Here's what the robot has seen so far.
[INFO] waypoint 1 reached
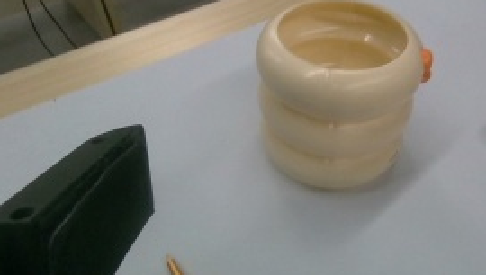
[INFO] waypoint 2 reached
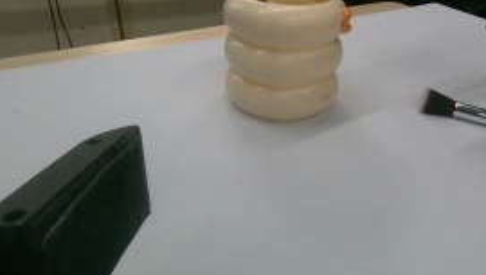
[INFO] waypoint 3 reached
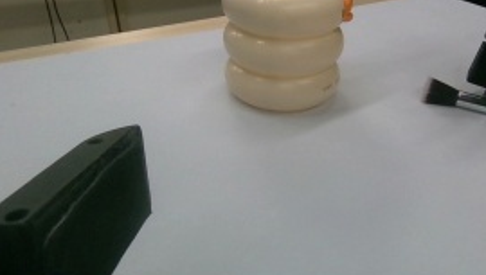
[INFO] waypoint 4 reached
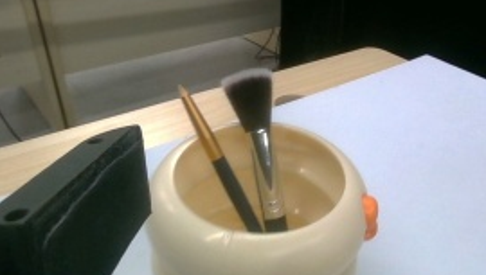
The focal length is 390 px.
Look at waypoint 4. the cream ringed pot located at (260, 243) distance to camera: 14.8 cm.
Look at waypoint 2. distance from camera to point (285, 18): 28.1 cm.
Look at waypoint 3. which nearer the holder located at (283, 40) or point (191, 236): Point (191, 236).
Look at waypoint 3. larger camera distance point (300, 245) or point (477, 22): Point (477, 22).
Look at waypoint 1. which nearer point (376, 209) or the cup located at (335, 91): The cup located at (335, 91).
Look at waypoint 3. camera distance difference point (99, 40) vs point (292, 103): 20.2 cm.
